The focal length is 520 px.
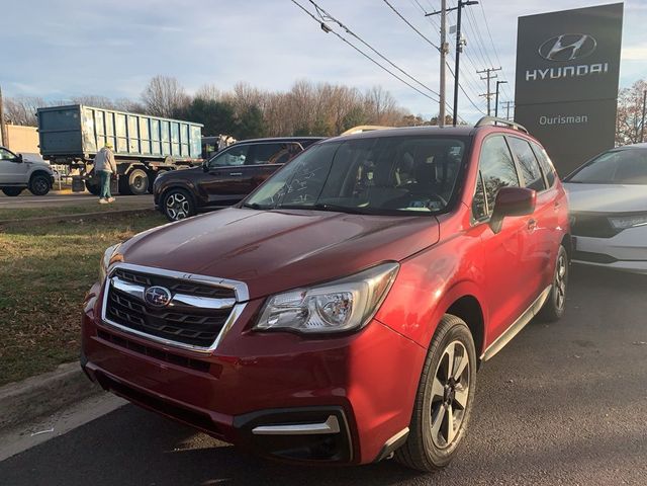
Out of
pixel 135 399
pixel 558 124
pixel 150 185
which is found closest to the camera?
pixel 135 399

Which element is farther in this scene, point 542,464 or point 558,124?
point 558,124

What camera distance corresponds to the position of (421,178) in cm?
336

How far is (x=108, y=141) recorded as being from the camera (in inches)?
792

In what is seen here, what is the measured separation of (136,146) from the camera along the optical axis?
2156 cm

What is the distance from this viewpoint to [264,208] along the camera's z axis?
141 inches

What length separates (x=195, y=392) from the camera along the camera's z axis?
7.14 feet

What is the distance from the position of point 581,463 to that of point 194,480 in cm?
203

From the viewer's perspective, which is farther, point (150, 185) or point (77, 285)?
point (150, 185)

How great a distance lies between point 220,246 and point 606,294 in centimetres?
522

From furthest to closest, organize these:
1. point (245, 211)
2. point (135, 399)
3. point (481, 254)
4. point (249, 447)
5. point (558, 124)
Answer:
1. point (558, 124)
2. point (245, 211)
3. point (481, 254)
4. point (135, 399)
5. point (249, 447)

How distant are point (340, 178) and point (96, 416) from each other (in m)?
2.24

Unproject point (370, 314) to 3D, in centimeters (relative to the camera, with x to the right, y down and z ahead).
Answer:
(19, 30, 214)

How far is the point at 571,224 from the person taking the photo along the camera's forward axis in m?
6.25

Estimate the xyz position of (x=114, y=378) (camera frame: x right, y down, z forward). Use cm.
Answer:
(-102, 66, 251)

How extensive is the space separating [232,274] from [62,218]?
30.7 ft

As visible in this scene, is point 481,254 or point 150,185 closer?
point 481,254

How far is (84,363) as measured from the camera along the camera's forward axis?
2.73 metres

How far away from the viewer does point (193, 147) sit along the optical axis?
86.2 ft

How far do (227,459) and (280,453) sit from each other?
0.83 meters

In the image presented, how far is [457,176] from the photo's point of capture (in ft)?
10.6

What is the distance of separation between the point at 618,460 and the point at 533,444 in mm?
421

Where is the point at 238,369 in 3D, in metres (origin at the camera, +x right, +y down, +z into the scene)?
(-0.35, 0.51, 2.09)
